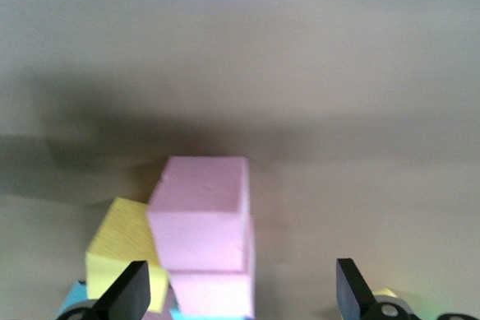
<question>If I exchange the positions of the yellow block seen at (119,249) and the pink block seen at (201,216), which way does the yellow block seen at (119,249) travel in this photo, left or right?</question>
<answer>right</answer>
<question>In a horizontally flipped copy of this image, which side of the yellow block seen at (119,249) would the pink block seen at (201,216) be on, right or left?</question>
<answer>left</answer>
